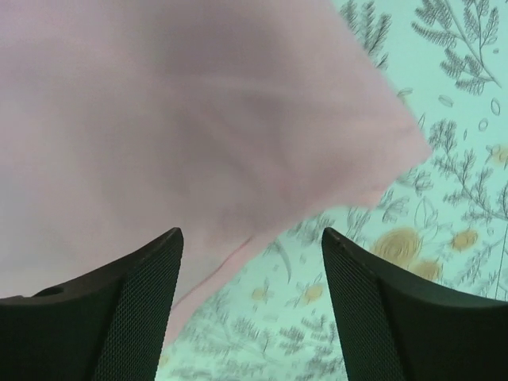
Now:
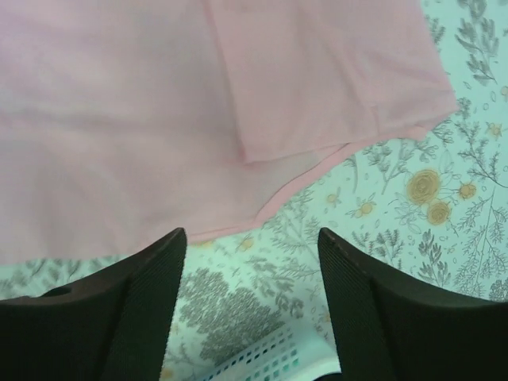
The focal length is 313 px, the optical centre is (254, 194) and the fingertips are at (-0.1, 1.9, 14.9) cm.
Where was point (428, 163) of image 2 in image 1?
[396, 221]
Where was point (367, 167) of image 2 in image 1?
[302, 249]
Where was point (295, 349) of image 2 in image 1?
out of view
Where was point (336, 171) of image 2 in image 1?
[253, 264]
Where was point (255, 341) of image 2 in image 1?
out of view
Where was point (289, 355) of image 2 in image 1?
out of view
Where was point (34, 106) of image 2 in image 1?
out of view
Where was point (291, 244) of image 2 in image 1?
[221, 346]
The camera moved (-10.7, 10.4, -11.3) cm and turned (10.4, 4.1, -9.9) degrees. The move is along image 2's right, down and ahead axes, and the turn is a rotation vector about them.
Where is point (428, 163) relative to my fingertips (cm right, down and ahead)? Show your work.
Match in image 1: (396, 221)
Lens distortion: small
Without the rotation = (396, 221) rotated by (-10.4, -4.1, 9.9) degrees = (363, 301)
Parallax in y = 301 − 163 = 138 px
Pixels from centre = 301 − 194 = 107 px
Depth = (focal length × move down − pixels from centre × move ahead) / parallax = (313 × 10.4 − 107 × (-11.3)) / 138 = (3255.2 − (-1209.1)) / 138 = 4464.3 / 138 = 32.4 cm
Right of the camera ≈ 18.2 cm
Down from the camera ≈ -3.2 cm
From the fingertips = (right, down, depth) − fingertips = (18.2, -3.2, 32.4) − (-0.1, 1.9, 14.9) = (18.3, -5.1, 17.5) cm
Between the fingers? no
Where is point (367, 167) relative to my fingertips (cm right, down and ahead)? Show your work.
Match in image 1: (302, 249)
Lens distortion: small
Without the rotation = (302, 249) rotated by (-10.4, -4.1, 9.9) degrees = (266, 315)
Parallax in y = 315 − 167 = 148 px
Pixels from centre = 315 − 194 = 121 px
Depth = (focal length × move down − pixels from centre × move ahead) / parallax = (313 × 10.4 − 121 × (-11.3)) / 148 = (3255.2 − (-1367.3)) / 148 = 4622.5 / 148 = 31.2 cm
Right of the camera = (x − centre x) × depth / focal length = (367 − 254) × 31.2 / 313 = 11.3 cm
Down from the camera = (y − centre y) × depth / focal length = (167 − 194) × 31.2 / 313 = -2.7 cm
From the fingertips = (right, down, depth) − fingertips = (11.3, -2.7, 31.2) − (-0.1, 1.9, 14.9) = (11.4, -4.6, 16.3) cm
Between the fingers? no
